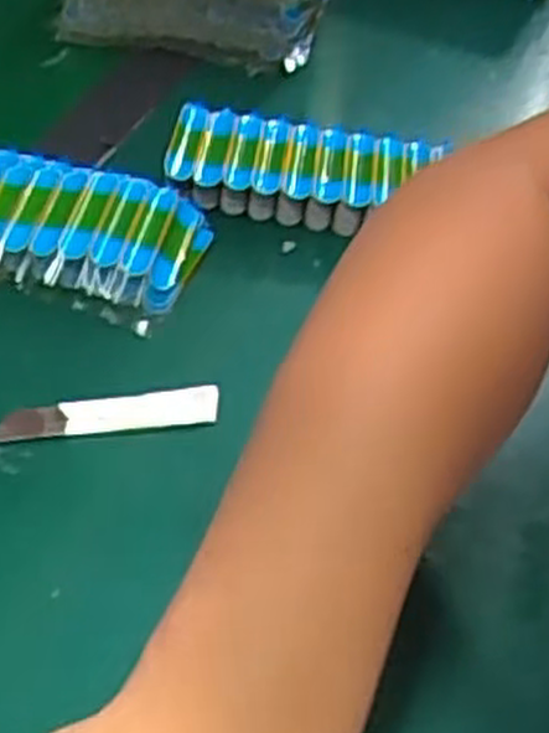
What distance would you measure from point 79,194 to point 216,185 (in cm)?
7.2

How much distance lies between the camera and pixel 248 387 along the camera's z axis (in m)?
0.46

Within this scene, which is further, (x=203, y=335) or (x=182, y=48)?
(x=182, y=48)

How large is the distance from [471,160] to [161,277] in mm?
176

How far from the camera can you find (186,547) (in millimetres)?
406

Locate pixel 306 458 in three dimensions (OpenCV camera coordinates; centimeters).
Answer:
(0.9, 2.6, 28.1)

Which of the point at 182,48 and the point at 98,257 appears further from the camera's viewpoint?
the point at 182,48

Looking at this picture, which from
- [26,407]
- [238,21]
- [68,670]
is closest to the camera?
[68,670]

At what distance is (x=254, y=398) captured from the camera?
1.500ft

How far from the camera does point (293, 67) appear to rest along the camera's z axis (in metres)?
0.66

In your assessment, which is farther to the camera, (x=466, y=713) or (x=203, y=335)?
(x=203, y=335)

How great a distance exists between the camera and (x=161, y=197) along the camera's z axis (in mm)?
521

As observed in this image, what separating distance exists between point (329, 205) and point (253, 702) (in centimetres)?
34.6

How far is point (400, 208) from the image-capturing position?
36.3cm

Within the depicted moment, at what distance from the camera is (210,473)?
43.0 cm

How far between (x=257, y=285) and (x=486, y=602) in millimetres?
205

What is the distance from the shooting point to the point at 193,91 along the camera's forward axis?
0.66m

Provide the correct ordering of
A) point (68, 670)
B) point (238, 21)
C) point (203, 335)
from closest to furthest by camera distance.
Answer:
1. point (68, 670)
2. point (203, 335)
3. point (238, 21)

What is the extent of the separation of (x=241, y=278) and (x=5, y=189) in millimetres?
134

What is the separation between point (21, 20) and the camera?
745mm

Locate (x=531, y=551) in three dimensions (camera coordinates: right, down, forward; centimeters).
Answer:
(10.8, 7.8, 41.9)

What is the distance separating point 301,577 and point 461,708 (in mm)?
147

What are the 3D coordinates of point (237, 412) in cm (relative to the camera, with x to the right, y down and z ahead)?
(-1.7, 2.1, 45.0)
